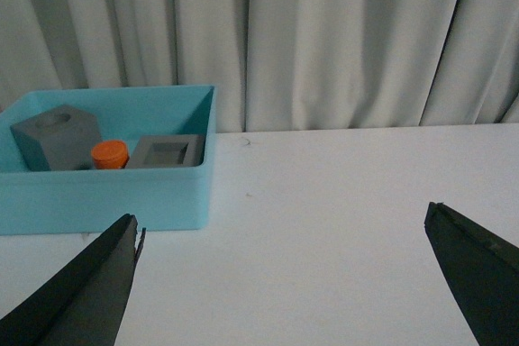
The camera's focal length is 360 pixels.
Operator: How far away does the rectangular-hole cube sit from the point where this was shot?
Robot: 18.4 inches
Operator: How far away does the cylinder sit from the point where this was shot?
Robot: 17.8 inches
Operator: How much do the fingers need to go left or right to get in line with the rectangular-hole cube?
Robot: 4.1 inches left
